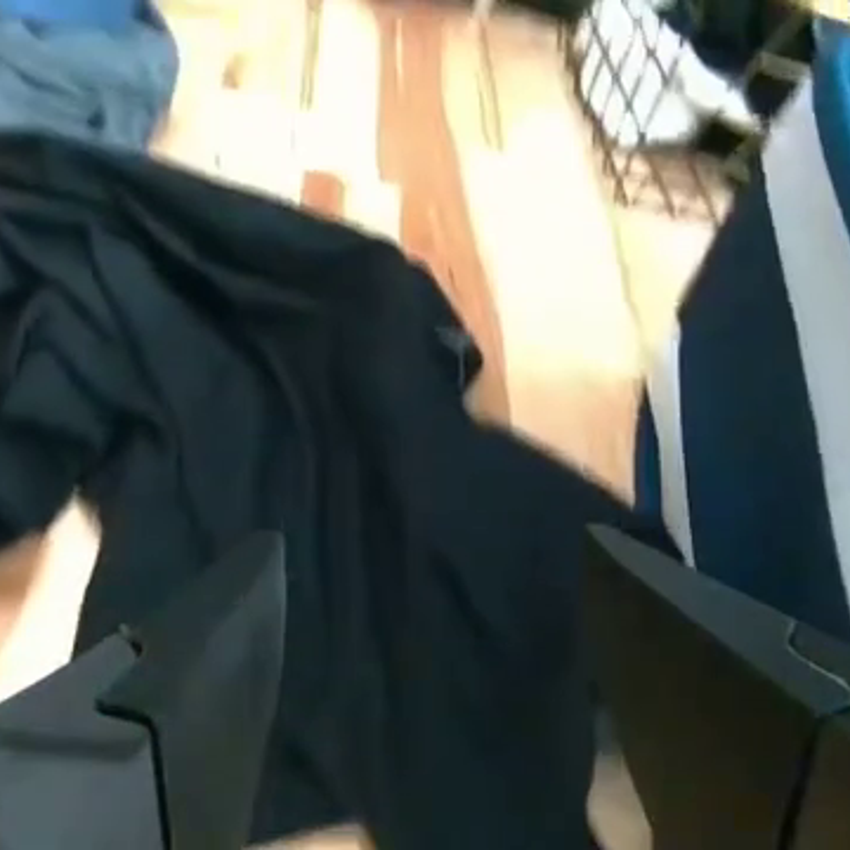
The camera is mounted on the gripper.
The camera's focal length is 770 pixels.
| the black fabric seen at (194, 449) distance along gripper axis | 11.0 centimeters |
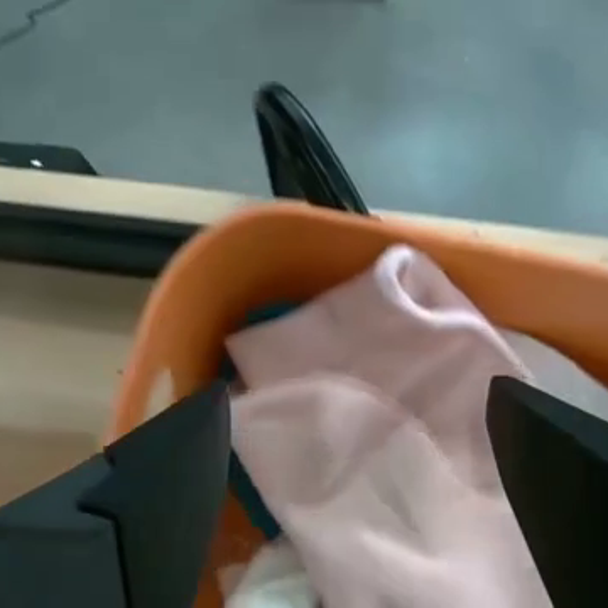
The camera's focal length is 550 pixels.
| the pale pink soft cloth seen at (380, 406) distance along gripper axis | 3.0 centimeters |
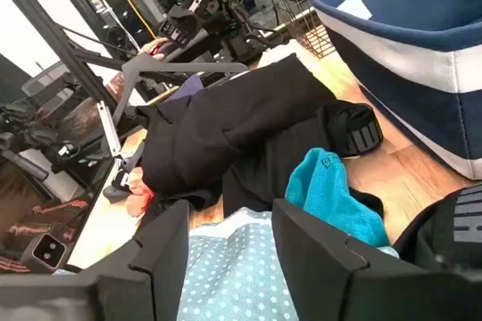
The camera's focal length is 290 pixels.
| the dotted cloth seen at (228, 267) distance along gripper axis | 6.3 centimeters |
